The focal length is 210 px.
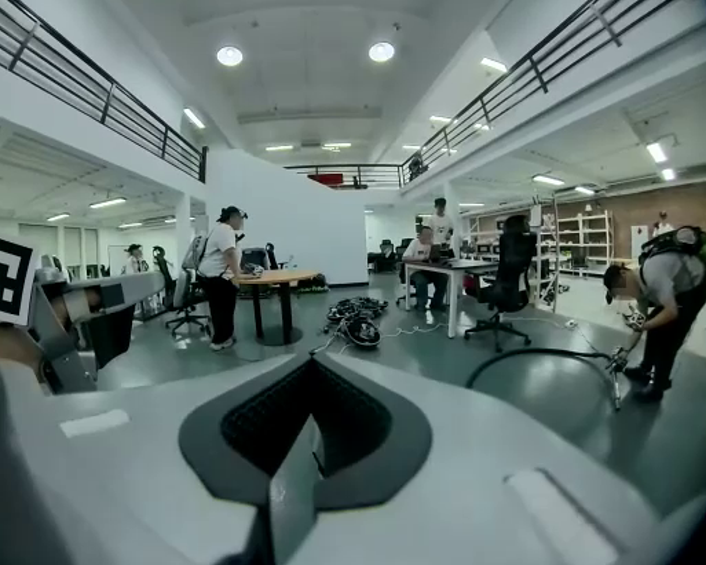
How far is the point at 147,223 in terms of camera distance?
4.35 meters

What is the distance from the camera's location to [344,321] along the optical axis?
238.1 centimetres

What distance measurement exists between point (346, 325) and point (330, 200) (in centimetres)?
323.7

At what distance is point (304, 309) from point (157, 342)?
2.13 meters

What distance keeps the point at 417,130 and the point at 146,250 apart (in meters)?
10.09

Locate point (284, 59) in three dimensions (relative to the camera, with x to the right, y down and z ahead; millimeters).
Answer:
(-1429, -5325, 3146)

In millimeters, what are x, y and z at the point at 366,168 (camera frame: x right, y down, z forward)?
(586, -3943, 6684)

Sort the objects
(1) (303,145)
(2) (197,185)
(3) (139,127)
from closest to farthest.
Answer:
(3) (139,127) < (2) (197,185) < (1) (303,145)

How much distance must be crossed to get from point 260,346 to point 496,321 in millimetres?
2397

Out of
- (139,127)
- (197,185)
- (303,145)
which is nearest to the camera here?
(139,127)

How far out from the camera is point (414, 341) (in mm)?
2150

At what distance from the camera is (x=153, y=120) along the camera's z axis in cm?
201.6

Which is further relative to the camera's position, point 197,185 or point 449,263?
point 197,185

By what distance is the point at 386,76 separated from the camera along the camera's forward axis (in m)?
4.02

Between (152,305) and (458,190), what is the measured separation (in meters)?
7.16

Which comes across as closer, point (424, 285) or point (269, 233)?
point (424, 285)

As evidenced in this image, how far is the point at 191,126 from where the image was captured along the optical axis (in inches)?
164.57

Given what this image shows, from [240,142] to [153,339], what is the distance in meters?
7.29

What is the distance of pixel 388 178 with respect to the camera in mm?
6385

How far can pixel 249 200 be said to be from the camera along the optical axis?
400.8 cm

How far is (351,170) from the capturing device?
645.5 cm

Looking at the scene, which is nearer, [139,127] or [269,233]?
[139,127]

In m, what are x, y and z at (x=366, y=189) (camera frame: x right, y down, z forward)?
(0.475, -2.764, 5.895)
